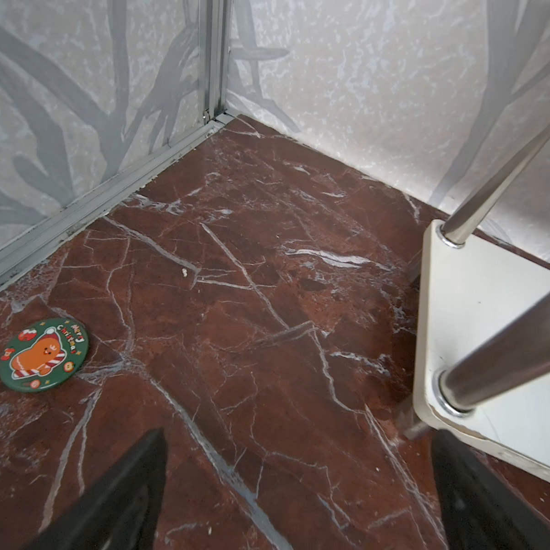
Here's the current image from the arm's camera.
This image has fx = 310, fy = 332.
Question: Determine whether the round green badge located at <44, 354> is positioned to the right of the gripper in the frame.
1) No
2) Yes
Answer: 1

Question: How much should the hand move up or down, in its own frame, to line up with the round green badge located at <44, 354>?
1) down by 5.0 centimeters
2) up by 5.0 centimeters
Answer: 1

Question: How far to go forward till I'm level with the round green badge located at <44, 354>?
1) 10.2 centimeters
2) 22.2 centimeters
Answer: 1

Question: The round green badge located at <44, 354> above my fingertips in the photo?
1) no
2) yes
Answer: 2

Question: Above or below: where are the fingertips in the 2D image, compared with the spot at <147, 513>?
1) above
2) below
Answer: 1

